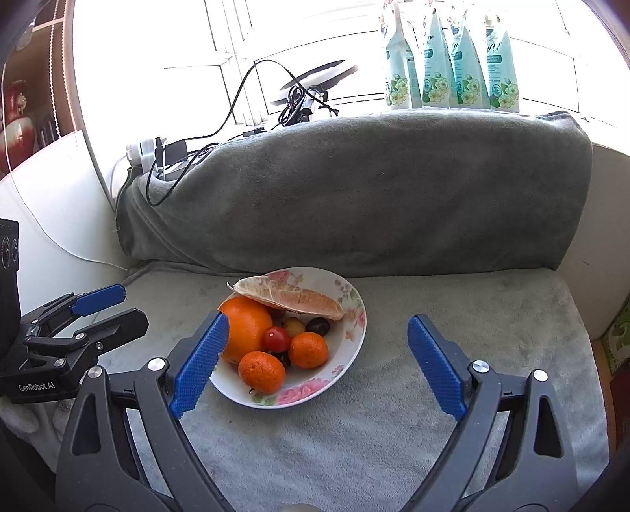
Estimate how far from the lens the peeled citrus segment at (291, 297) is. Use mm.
240 millimeters
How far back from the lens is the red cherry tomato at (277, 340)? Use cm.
20.6 centimeters
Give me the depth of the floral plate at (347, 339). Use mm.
214 millimeters
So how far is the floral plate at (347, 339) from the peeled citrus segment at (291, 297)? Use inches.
2.7 inches
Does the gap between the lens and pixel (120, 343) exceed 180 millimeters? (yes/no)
no
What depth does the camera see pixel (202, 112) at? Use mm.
758 millimeters
